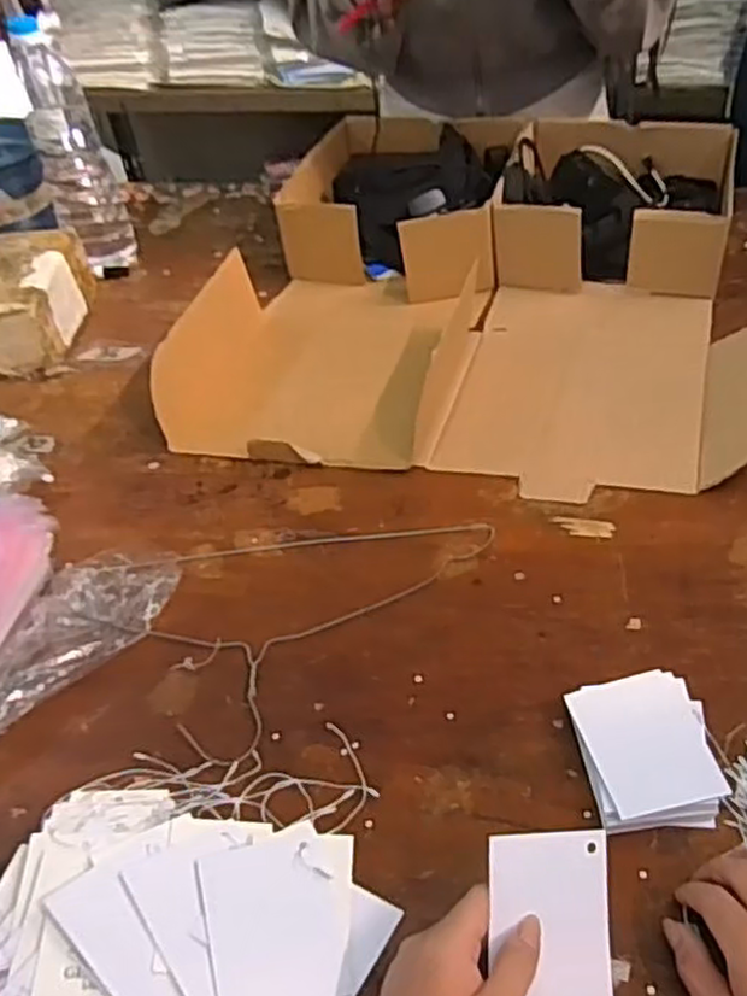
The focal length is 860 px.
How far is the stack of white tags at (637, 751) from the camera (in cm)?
56.3
